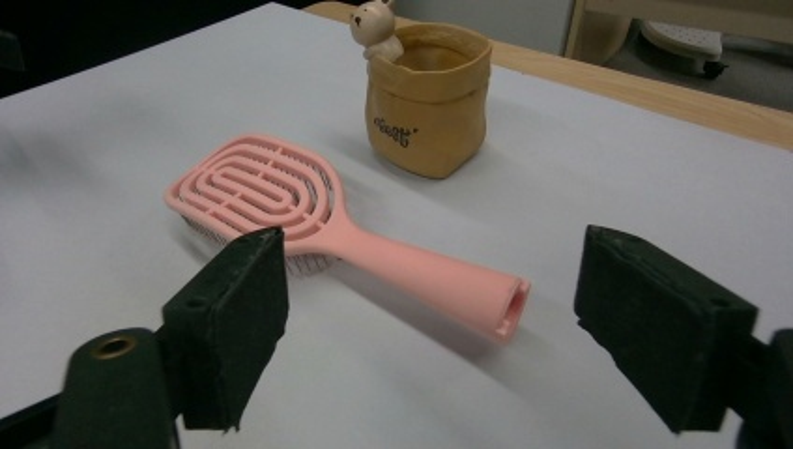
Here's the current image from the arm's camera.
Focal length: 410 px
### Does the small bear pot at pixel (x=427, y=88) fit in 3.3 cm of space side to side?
No.

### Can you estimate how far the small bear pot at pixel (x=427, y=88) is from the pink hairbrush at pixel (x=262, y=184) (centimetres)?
Roughly 10.8 cm in a straight line.

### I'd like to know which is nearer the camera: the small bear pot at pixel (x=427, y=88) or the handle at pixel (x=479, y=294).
The handle is the nearer one.

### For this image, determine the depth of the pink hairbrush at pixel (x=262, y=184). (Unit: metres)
I'd say 0.233 m.

